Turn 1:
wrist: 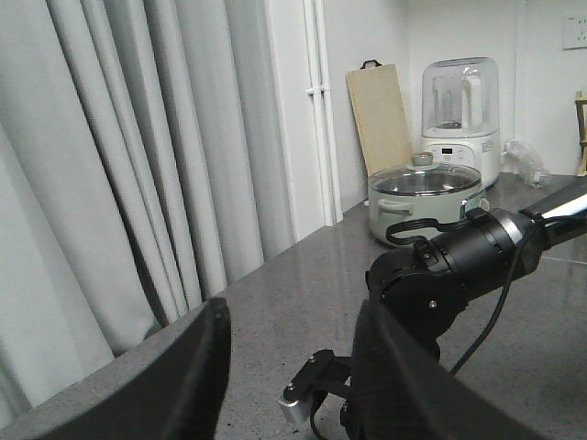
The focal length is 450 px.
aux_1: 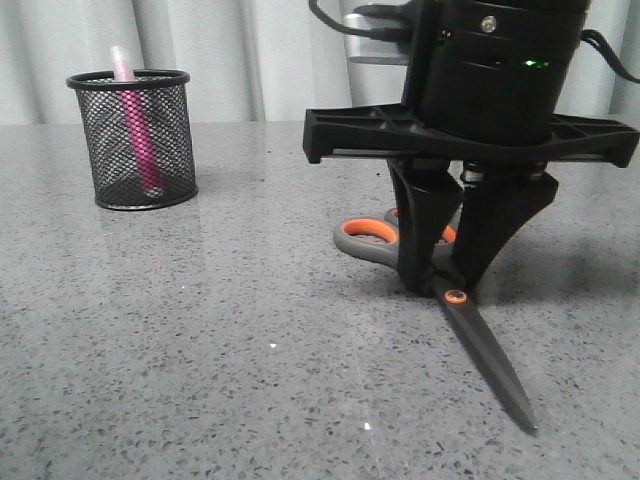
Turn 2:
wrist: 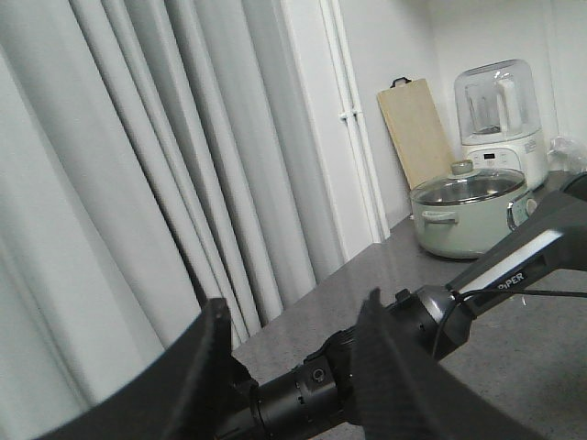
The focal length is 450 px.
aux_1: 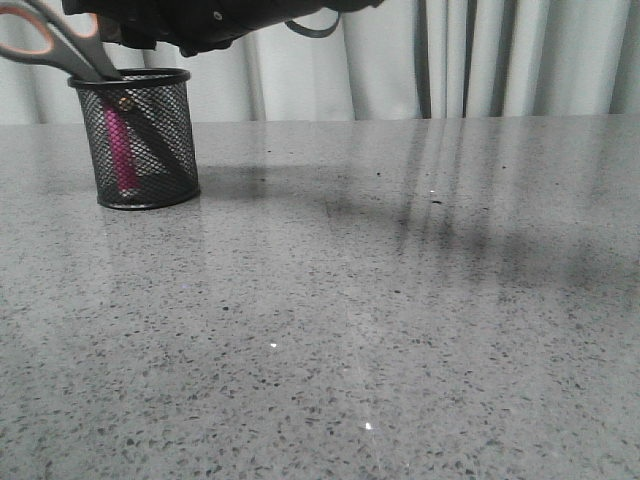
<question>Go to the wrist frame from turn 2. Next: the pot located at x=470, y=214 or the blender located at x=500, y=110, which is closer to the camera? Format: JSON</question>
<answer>{"value": "pot"}</answer>
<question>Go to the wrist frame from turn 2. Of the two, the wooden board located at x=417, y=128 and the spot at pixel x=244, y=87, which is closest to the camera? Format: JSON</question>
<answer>{"value": "spot at pixel x=244, y=87"}</answer>
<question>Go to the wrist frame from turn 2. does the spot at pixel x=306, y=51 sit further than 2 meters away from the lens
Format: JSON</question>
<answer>{"value": false}</answer>
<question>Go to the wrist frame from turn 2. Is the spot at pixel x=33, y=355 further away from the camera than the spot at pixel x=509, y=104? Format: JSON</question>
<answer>{"value": false}</answer>
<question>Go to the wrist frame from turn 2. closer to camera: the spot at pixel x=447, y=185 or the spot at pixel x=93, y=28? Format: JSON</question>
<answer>{"value": "spot at pixel x=93, y=28"}</answer>
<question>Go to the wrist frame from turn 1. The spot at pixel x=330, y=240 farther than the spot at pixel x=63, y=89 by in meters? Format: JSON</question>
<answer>{"value_m": 0.433}</answer>
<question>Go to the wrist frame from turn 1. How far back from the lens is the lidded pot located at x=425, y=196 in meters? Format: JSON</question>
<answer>{"value_m": 0.907}</answer>
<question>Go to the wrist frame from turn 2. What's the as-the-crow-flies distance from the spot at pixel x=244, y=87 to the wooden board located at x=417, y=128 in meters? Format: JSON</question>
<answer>{"value_m": 0.620}</answer>
